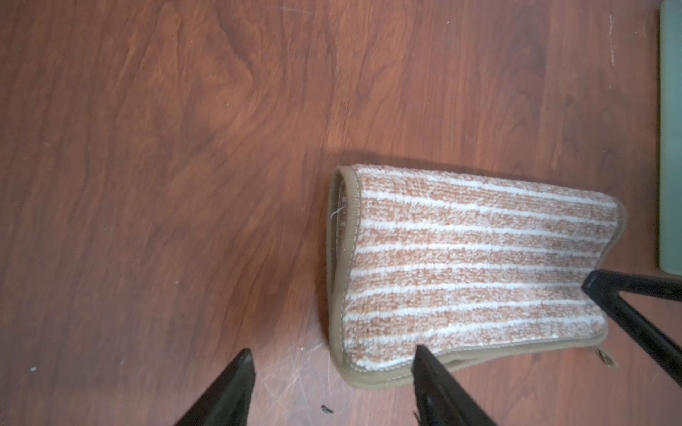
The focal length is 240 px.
If I drew a straight line from the spot at pixel x=108, y=207 to the spot at pixel x=579, y=344, how long would it be? Answer in centimeters.
Answer: 32.9 cm
What's the camera depth reading for the spot at pixel x=102, y=257? Answer in centimeters.
Answer: 10.5 cm
How far is the spot at pixel x=611, y=185 from me, looking through this camera? Answer in centimeters.
Answer: 23.8 cm
What distance separates the spot at pixel x=121, y=366 from the camera? Answer in centimeters.
Answer: 10.6 cm
Tell me how far into the scene the spot at pixel x=133, y=75 sits, measured from the camera. Answer in centimeters.
Answer: 11.2 cm
Identify whichever of the spot at pixel x=569, y=37 and the spot at pixel x=108, y=207 lies farther from the camera.
Answer: the spot at pixel x=569, y=37
